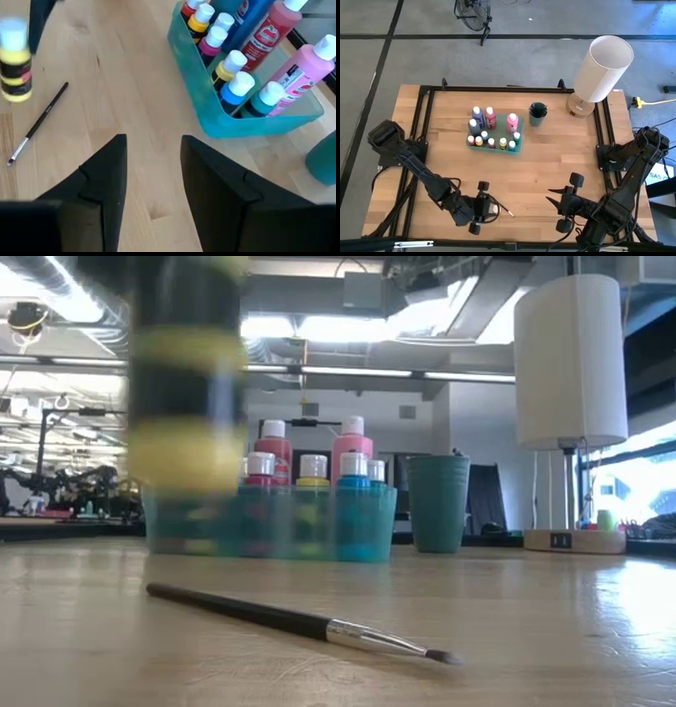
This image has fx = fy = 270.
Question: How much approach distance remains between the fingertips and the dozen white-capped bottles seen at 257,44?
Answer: Around 371 mm to go.

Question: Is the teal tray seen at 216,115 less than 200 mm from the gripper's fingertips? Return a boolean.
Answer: false

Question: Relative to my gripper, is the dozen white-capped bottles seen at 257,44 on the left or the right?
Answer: Right, that's it.

